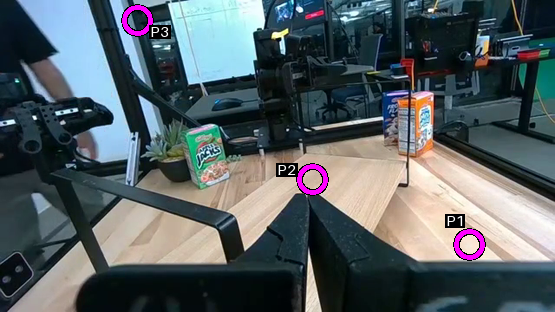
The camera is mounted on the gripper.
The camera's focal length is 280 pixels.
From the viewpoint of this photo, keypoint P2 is 0.463 m away.
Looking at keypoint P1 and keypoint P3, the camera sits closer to keypoint P1.
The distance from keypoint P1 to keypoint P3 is 3.986 m.
